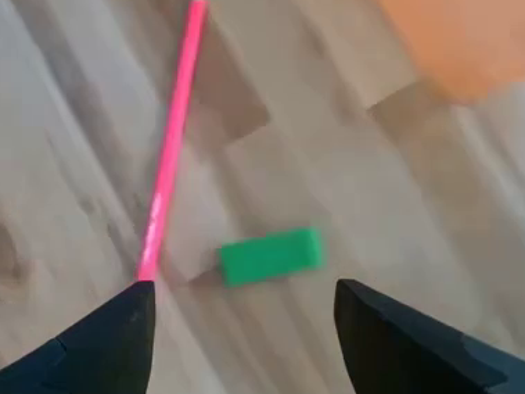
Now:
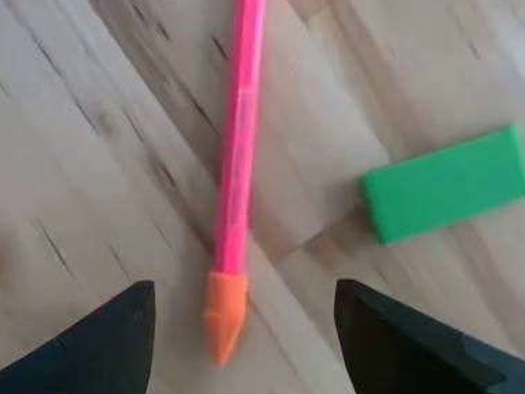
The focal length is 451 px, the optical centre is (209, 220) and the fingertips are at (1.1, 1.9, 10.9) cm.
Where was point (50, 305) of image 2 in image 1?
[48, 308]
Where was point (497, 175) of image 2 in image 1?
[296, 251]
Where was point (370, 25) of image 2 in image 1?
[237, 166]
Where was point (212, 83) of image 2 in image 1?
[147, 189]
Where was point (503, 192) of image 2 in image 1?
[299, 261]
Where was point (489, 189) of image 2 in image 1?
[291, 259]
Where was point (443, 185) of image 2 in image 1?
[265, 255]
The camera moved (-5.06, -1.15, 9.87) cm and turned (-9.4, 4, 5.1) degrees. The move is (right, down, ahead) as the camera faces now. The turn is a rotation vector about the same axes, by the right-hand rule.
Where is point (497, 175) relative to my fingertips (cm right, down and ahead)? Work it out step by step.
Same point in image 1: (296, 251)
Lens distortion: small
Corrected for the turn = (296, 251) rotated by (9.4, -4, -5.1) degrees = (263, 171)
Disparity in x = 263 - 497 = -234 px
Pixels from centre = 263 - 209 = 54 px
Depth = (focal length * move right - pixels from centre * move ahead) / disparity = (451 * (-5.06) - 54 * 9.87) / (-234) = (-2282.06 - 532.98) / (-234) = -2815.04 / (-234) = 12.0 cm
Right of the camera = (x - centre x) * depth / focal length = (497 - 209) * 12.0 / 451 = 7.7 cm
Down from the camera = (y - centre y) * depth / focal length = (175 - 220) * 12.0 / 451 = -1.2 cm
From the fingertips = (right, down, depth) - fingertips = (7.7, -1.2, 12.0) - (1.1, 1.9, 10.9) = (6.6, -3.1, 1.1) cm
Is that point where the fingertips would close? no
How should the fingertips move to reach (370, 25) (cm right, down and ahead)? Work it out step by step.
Same point in image 1: (237, 166)
Lens distortion: small
Corrected for the turn = (237, 166) rotated by (9.4, -4, -5.1) degrees = (197, 88)
Disparity in x = 197 - 370 = -173 px
Pixels from centre = 197 - 209 = -12 px
Depth = (focal length * move right - pixels from centre * move ahead) / disparity = (451 * (-5.06) - (-12) * 9.87) / (-173) = (-2282.06 - (-118.44)) / (-173) = -2163.62 / (-173) = 12.5 cm
Right of the camera = (x - centre x) * depth / focal length = (370 - 209) * 12.5 / 451 = 4.5 cm
Down from the camera = (y - centre y) * depth / focal length = (25 - 220) * 12.5 / 451 = -5.4 cm
From the fingertips = (right, down, depth) - fingertips = (4.5, -5.4, 12.5) - (1.1, 1.9, 10.9) = (3.4, -7.3, 1.6) cm
Is that point where the fingertips would close? no
